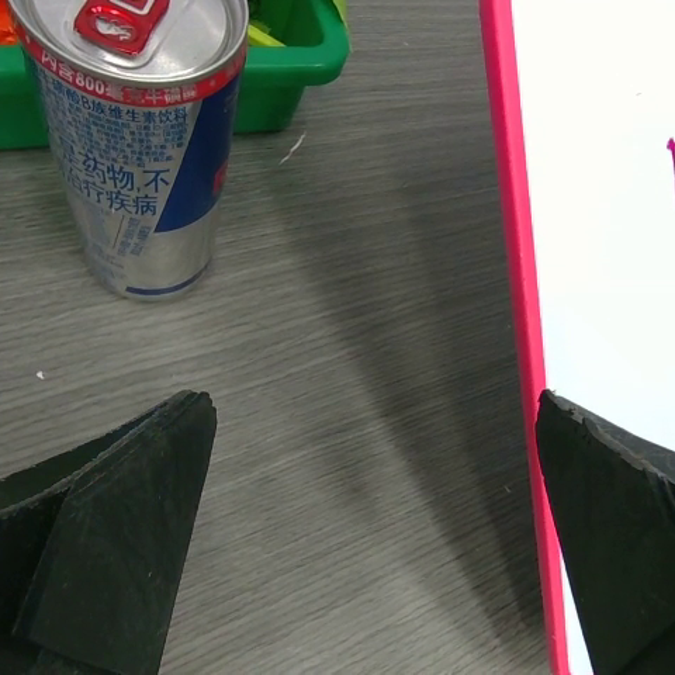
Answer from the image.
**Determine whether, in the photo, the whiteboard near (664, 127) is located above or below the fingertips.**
In the photo, the whiteboard near (664, 127) is above the fingertips.

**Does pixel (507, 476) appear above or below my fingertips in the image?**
In the image, pixel (507, 476) is below the fingertips.

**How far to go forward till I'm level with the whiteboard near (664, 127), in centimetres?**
That'd be 7.0 cm.

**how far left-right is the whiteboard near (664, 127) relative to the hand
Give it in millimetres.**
It's 86 mm to the right.

